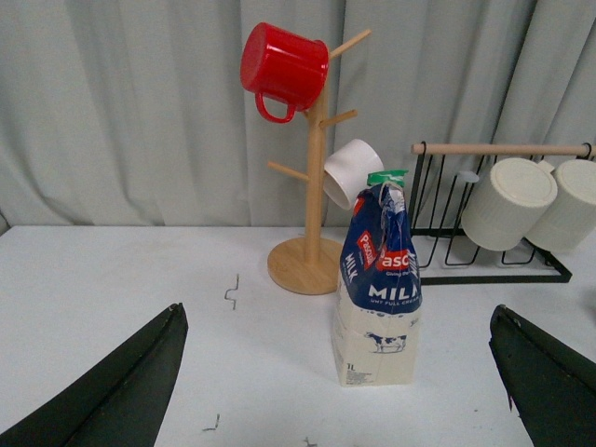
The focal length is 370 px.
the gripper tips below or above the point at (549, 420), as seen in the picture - Above.
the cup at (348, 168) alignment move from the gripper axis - Right by 5.5 cm; down by 9.7 cm.
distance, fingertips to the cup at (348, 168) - 38.0 cm.
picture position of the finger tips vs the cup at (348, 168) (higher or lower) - Lower.
